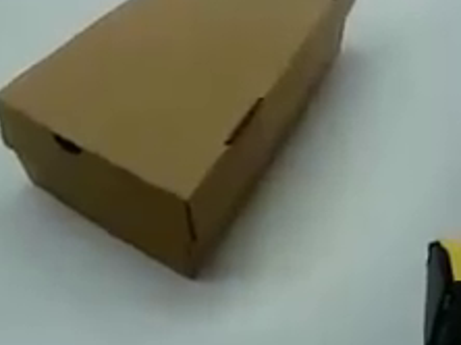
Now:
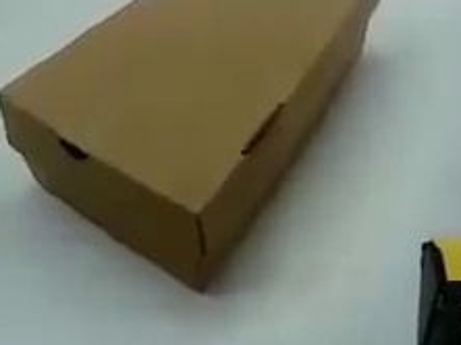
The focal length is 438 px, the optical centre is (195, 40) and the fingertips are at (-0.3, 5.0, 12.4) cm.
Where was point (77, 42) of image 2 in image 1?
[66, 47]
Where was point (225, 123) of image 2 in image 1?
[208, 117]
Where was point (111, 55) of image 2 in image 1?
[99, 57]
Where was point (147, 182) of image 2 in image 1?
[138, 171]
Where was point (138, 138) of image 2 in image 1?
[128, 132]
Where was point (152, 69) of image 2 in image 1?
[139, 69]
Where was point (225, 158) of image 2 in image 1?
[210, 148]
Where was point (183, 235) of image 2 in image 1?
[173, 224]
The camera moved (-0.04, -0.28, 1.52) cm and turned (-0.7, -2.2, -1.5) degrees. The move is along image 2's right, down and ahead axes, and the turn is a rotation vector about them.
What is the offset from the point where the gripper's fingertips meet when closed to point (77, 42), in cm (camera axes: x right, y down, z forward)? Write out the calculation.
Same point in image 1: (66, 47)
Lens distortion: small
Without the rotation = (66, 47) rotated by (0.7, 2.2, 1.5) degrees = (84, 38)
Parallax in x = 84 − 77 = 7 px, too small to triangulate
Depth by eye ≈ 29.4 cm
Right of the camera ≈ -8.1 cm
Down from the camera ≈ 0.1 cm
From the fingertips = (right, down, depth) − fingertips = (-8.1, 0.1, 29.4) − (-0.3, 5.0, 12.4) = (-7.8, -4.9, 17.0) cm
Between the fingers? no
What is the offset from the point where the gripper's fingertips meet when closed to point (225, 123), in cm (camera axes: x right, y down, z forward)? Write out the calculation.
Same point in image 1: (208, 117)
Lens distortion: small
Without the rotation = (208, 117) rotated by (0.7, 2.2, 1.5) degrees = (223, 112)
Parallax in y = 112 − 123 = -11 px
Pixels from centre = 112 − 40 = 72 px
Depth = (focal length × move down − pixels from centre × move ahead) / parallax = (438 × (-0.28) − 72 × 1.52) / (-11) = (-122.64 − 109.44) / (-11) = -232.08 / (-11) = 21.1 cm
Right of the camera = (x − centre x) × depth / focal length = (225 − 195) × 21.1 / 438 = 1.4 cm
Down from the camera = (y − centre y) × depth / focal length = (123 − 40) × 21.1 / 438 = 4.0 cm
From the fingertips = (right, down, depth) − fingertips = (1.4, 4.0, 21.1) − (-0.3, 5.0, 12.4) = (1.7, -1.0, 8.7) cm
Between the fingers? no
